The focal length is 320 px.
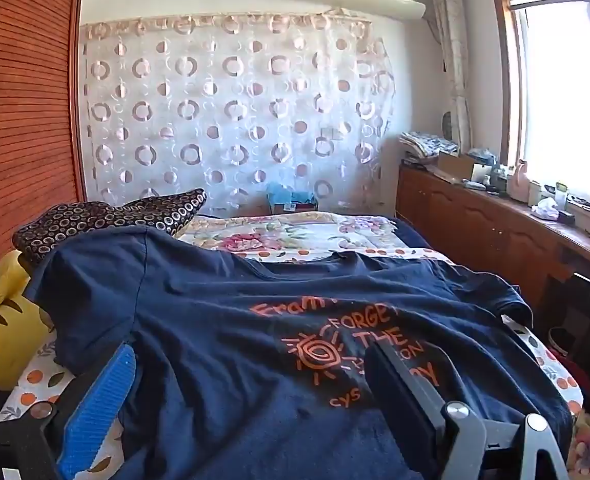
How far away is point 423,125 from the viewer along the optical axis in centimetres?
227.9

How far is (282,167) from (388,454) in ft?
6.956

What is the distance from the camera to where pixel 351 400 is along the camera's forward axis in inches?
10.46

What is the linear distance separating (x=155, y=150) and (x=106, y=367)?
2195mm

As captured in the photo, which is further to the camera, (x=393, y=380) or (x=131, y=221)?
(x=131, y=221)

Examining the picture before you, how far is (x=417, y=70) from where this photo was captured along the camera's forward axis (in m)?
2.128

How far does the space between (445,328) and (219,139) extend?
200.1 centimetres

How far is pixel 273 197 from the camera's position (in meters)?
2.170

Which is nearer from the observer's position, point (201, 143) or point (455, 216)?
point (455, 216)

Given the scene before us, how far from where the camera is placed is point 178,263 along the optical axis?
414mm

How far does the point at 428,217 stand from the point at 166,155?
5.986 ft

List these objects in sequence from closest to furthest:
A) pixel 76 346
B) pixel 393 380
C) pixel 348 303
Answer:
pixel 393 380 < pixel 76 346 < pixel 348 303

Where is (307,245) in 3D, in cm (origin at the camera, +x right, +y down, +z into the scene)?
(5.1, 2.2, 126.2)

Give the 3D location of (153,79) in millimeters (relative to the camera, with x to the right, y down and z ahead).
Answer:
(-907, -1113, 1813)

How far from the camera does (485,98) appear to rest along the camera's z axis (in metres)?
1.791

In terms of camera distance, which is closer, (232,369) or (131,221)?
(232,369)

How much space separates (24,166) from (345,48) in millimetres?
2098

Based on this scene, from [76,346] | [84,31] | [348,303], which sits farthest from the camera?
[84,31]

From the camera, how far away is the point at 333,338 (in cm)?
34.5

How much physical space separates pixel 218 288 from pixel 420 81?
2.456m

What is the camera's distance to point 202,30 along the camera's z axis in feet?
5.822

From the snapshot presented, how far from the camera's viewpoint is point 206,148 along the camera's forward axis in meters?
2.053

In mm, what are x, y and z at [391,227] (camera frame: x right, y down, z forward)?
(499, -70, 1591)
